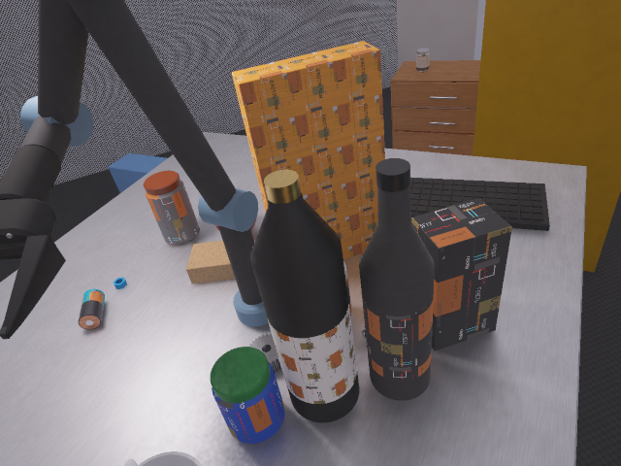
By my estimate, the box located at (465, 269) is fifty-two centimetres from the camera.
By my estimate, the jar located at (247, 394) is forty-seven centimetres from the camera.
By my estimate, the spot at pixel (443, 303) is fifty-four centimetres from the camera.
By my estimate, the spot at pixel (257, 310) is sixty-five centimetres from the camera.
By my estimate, the spot at pixel (496, 301) is fifty-seven centimetres from the camera.
By my estimate, the spot at pixel (600, 13) is one hundred thirty-seven centimetres from the camera.
